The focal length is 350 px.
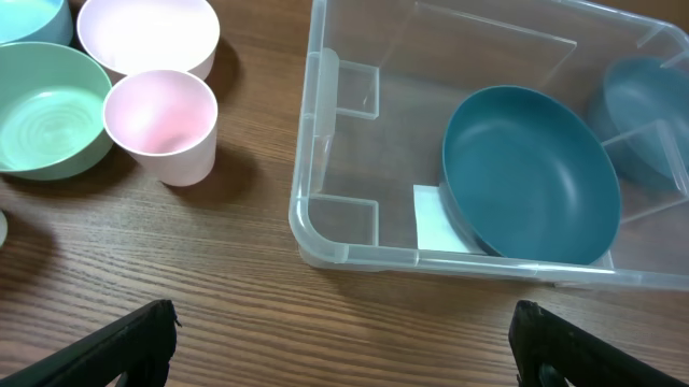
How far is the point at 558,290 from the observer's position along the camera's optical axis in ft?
1.20

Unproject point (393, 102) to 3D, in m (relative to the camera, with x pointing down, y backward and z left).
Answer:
(-0.106, -0.404, -0.056)

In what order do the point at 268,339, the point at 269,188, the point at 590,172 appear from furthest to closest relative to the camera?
the point at 590,172 > the point at 269,188 > the point at 268,339

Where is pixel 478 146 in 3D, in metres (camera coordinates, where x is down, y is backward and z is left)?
(-0.054, -0.391, -0.149)

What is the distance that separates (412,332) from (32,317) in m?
0.30

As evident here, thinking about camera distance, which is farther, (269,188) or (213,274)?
(269,188)

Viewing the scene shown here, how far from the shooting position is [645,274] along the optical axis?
0.24 metres

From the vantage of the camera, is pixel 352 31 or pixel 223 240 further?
pixel 352 31

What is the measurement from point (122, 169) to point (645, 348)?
55.1 cm

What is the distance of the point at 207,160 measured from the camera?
0.961 ft

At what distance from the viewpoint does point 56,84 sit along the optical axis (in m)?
0.32

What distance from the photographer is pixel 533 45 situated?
374mm

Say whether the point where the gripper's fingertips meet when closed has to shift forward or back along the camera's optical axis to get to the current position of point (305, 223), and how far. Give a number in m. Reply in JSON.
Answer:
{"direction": "forward", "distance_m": 0.105}

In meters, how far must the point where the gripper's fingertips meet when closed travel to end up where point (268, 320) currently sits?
0.22

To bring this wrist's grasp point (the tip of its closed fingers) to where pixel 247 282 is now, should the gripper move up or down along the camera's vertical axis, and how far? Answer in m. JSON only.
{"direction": "down", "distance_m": 0.042}

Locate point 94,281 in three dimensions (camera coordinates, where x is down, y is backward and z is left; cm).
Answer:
(6.9, -27.4, 19.9)

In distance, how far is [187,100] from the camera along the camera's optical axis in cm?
28.9

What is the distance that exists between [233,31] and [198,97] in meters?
0.15

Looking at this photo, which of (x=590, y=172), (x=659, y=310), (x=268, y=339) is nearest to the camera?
(x=268, y=339)

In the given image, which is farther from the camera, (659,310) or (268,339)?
(659,310)

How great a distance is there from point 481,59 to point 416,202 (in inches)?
7.27

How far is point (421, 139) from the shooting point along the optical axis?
1.292 feet

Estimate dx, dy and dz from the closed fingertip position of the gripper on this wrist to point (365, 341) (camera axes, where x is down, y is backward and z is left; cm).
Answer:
(9.4, -20.8, -1.8)

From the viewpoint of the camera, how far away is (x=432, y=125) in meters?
0.41

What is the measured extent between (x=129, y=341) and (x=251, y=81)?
0.34m

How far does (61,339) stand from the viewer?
25.6cm
